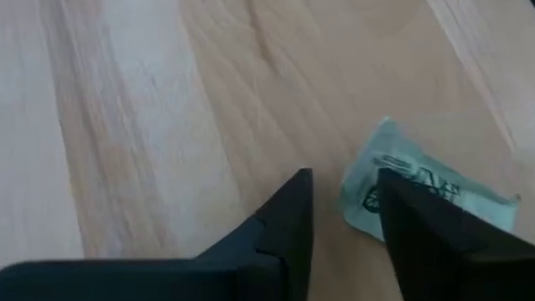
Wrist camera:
To line up with the pale green sachet, the gripper must shift right.
From the hand camera's perspective, the pale green sachet is offset from the gripper centerline by 7 mm up.
As far as I can tell, the pale green sachet is 113 mm from the camera.
